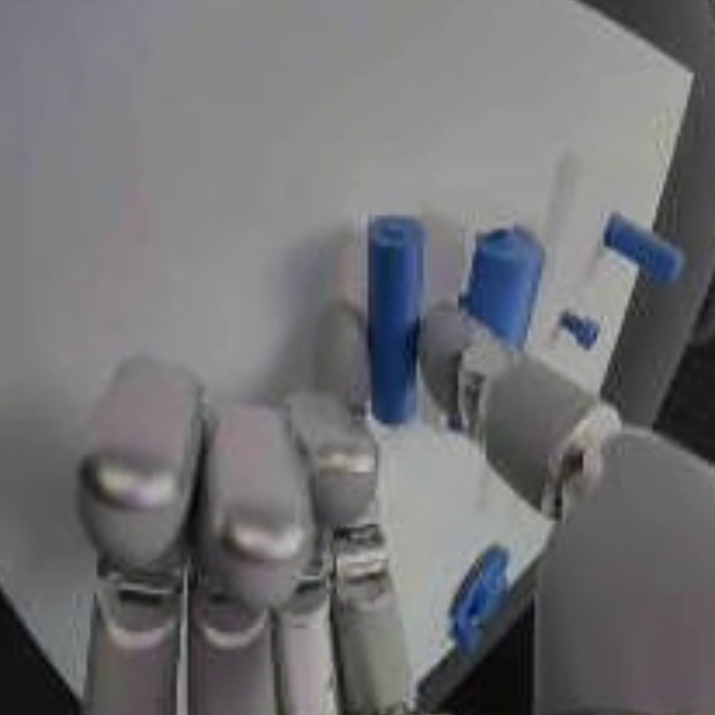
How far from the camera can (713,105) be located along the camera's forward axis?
0.979ft

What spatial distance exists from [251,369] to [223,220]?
0.117 ft

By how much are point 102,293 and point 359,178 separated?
2.77 inches

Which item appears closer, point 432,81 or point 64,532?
point 64,532

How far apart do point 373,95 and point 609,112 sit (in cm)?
14.3

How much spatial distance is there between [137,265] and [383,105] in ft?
0.236

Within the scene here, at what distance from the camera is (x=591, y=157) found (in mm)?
200

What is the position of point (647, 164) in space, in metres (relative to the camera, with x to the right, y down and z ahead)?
(0.175, -0.103, 0.248)

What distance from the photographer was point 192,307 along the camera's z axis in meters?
0.112

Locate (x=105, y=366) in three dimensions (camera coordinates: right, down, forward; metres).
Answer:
(-0.060, 0.000, 0.103)

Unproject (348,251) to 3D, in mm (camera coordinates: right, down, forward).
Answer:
(-3, -25, 136)

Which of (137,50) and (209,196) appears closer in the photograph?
(137,50)

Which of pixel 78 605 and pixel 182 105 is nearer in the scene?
pixel 182 105

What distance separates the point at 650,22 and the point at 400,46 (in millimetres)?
175

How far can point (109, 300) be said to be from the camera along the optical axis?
98 millimetres

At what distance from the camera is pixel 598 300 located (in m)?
0.267

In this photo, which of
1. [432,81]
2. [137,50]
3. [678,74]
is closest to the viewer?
[137,50]

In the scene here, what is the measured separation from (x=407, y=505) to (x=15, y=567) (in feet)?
0.535

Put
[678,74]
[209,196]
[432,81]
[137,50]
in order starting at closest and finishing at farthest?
[137,50] < [209,196] < [432,81] < [678,74]

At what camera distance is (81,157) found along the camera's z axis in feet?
0.276

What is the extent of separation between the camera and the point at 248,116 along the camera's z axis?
0.103m

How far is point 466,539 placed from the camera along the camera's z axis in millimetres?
283

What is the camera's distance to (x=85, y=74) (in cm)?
7.9
